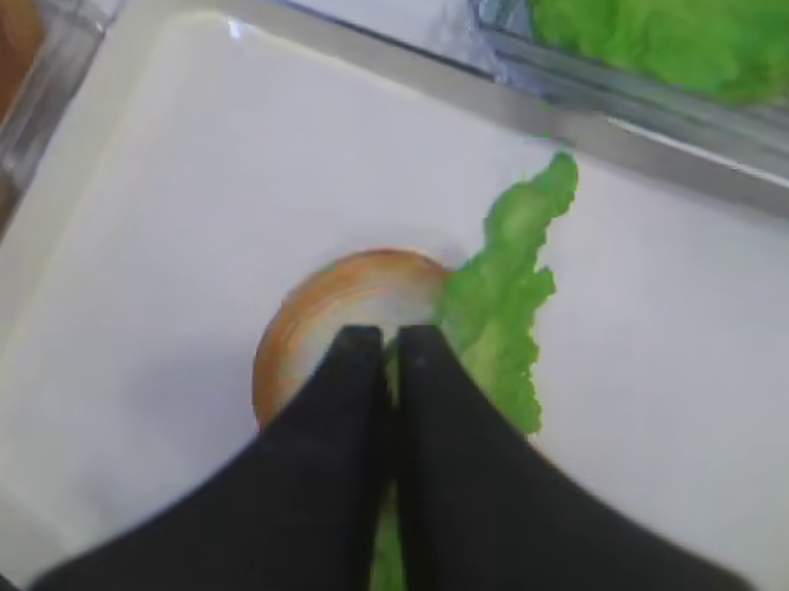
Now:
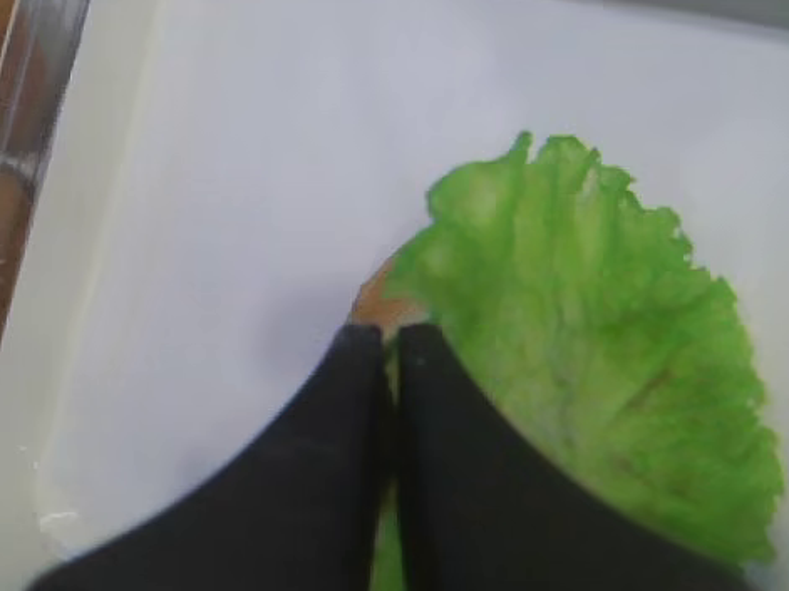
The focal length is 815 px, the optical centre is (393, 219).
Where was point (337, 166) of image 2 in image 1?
[280, 204]
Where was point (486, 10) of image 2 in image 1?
[407, 111]
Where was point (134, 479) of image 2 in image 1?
[67, 431]
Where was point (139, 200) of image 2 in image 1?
[109, 205]
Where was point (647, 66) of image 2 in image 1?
[510, 170]
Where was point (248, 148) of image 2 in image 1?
[210, 179]
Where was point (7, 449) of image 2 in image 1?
out of view
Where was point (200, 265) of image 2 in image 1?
[154, 264]
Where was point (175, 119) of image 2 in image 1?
[150, 147]
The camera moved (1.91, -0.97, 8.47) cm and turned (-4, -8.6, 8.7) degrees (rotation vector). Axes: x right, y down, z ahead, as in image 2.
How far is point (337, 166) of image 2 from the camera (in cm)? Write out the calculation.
Same point in image 1: (280, 204)
Lens distortion: small
Corrected for the turn = (280, 204) rotated by (4, 8.6, -8.7) degrees = (397, 155)
Shift in x = 397 - 337 = 60 px
Pixels from centre = 397 - 393 = 4 px
Depth = (focal length × move right - pixels from centre × move ahead) / shift = (815 × 1.91 - 4 × 8.47) / 60 = (1556.65 - 33.88) / 60 = 1522.77 / 60 = 25.4 cm
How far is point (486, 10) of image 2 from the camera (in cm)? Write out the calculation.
Same point in image 1: (407, 111)
Lens distortion: small
Corrected for the turn = (407, 111) rotated by (4, 8.6, -8.7) degrees = (510, 41)
Shift in y = 41 - 10 = 31 px
Pixels from centre = 41 - 219 = -178 px
Depth = (focal length × move down - pixels from centre × move ahead) / shift = (815 × (-0.97) - (-178) × 8.47) / 31 = (-790.55 - (-1507.66)) / 31 = 717.11 / 31 = 23.1 cm
